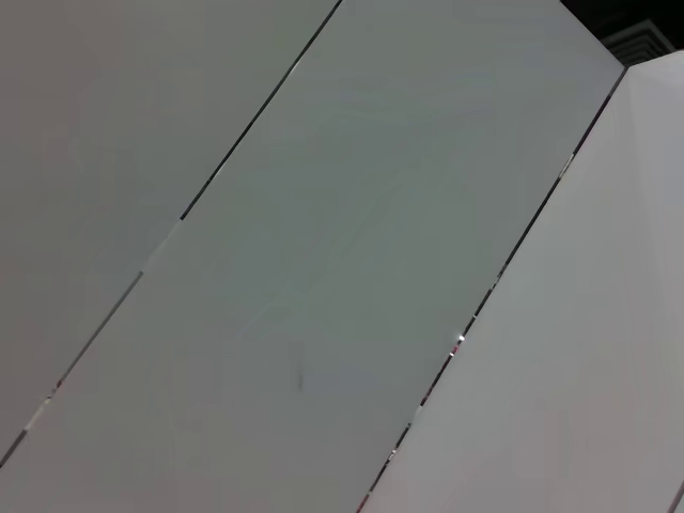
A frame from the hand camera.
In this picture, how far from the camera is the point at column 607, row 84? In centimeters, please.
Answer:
88.3 cm
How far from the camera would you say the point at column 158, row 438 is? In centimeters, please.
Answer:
71.1 cm
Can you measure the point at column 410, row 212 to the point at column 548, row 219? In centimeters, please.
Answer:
18.2 cm
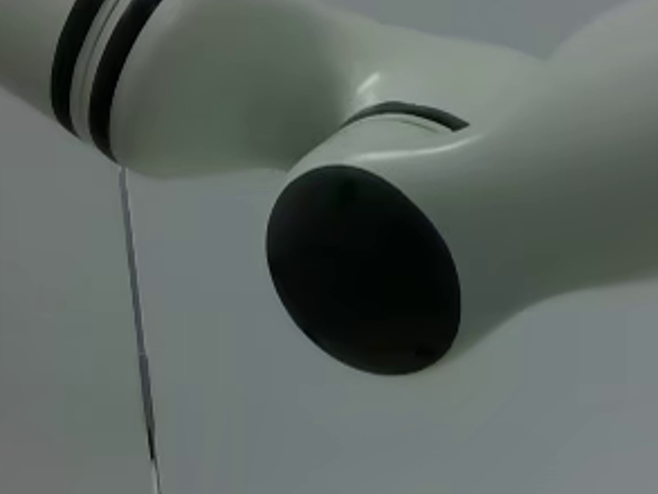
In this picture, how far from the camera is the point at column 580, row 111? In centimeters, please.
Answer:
28.8 cm
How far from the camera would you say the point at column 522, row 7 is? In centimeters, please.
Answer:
80.9 cm
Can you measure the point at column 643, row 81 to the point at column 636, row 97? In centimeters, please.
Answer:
0.3 cm
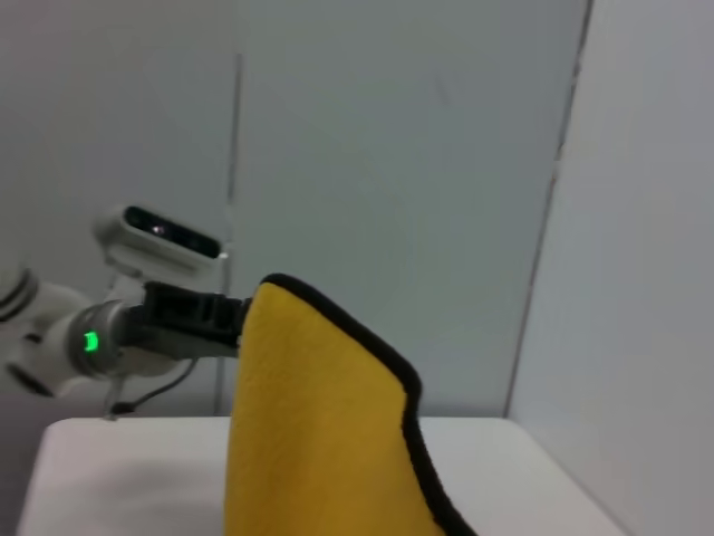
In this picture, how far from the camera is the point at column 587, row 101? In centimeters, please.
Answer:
77.9 cm
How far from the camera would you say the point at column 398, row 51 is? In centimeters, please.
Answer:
71.2 cm
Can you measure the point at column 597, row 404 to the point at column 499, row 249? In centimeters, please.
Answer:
21.4 cm
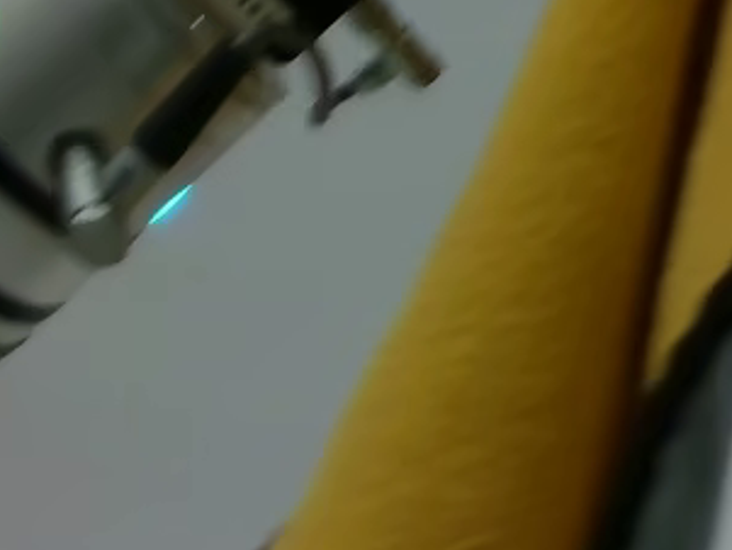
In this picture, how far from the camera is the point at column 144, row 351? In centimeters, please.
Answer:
69.8 cm
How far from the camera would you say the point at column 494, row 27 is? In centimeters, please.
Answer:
76.4 cm
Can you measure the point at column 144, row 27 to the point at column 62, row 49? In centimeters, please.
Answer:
1.3 cm
